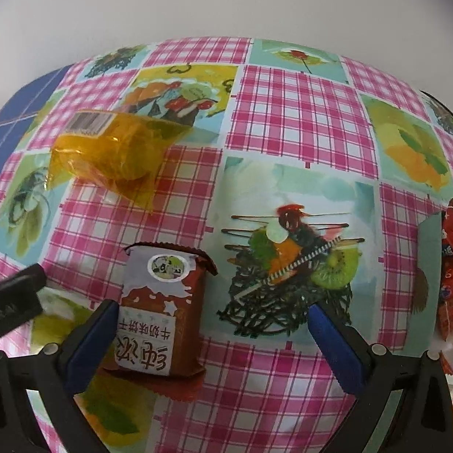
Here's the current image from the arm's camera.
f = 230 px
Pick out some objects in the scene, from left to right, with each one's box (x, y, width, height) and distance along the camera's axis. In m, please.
- yellow plastic snack packet: [47, 110, 144, 100], 0.122 m
- brown snack packet: [103, 242, 114, 158], 0.095 m

